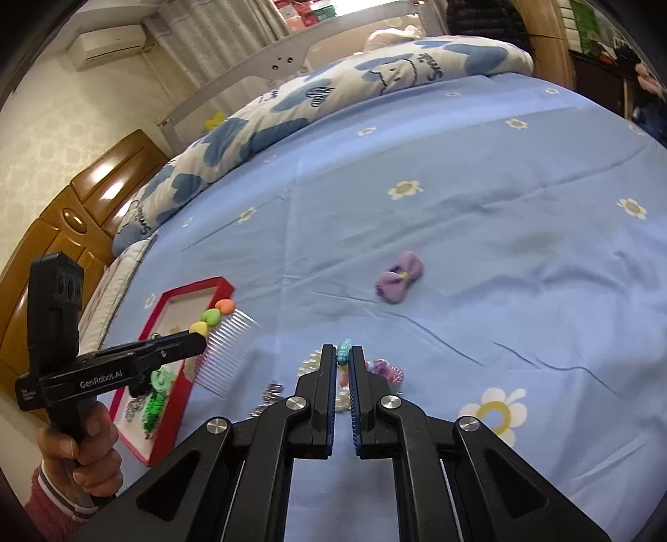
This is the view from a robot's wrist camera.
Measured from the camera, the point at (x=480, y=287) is 20 centimetres away.
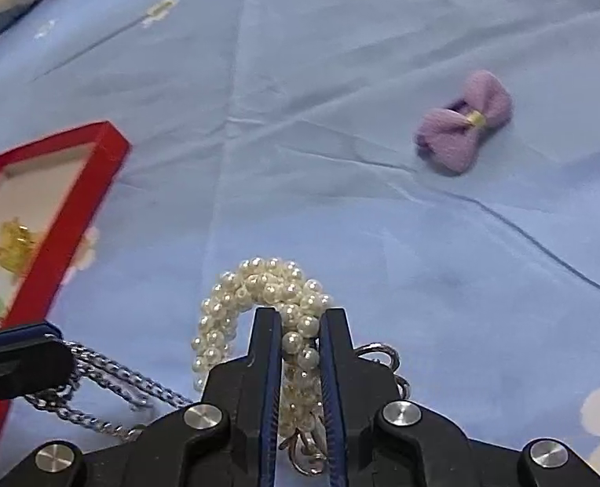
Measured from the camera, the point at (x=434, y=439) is 8 centimetres away.
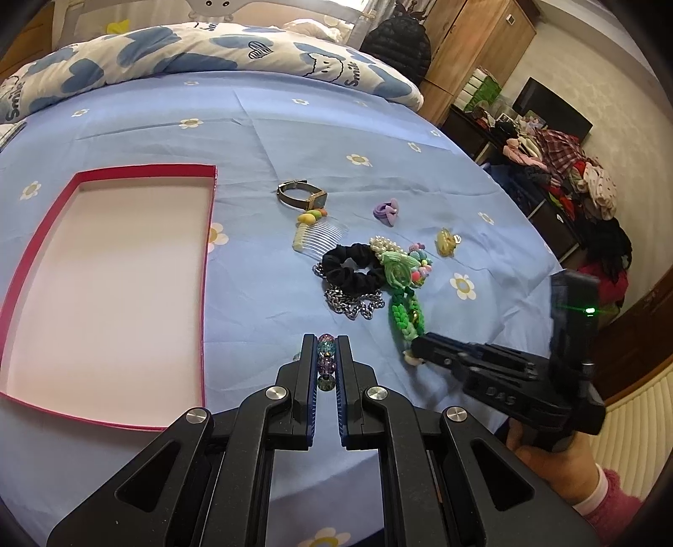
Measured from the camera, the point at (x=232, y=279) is 22 centimetres away.
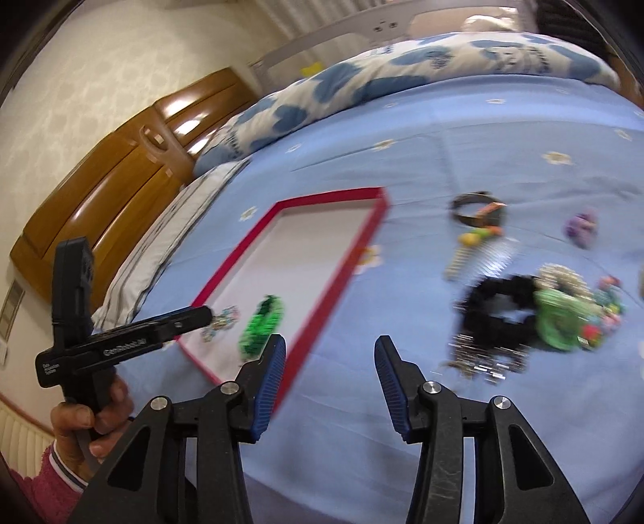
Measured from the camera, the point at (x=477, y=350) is 15 centimetres away.
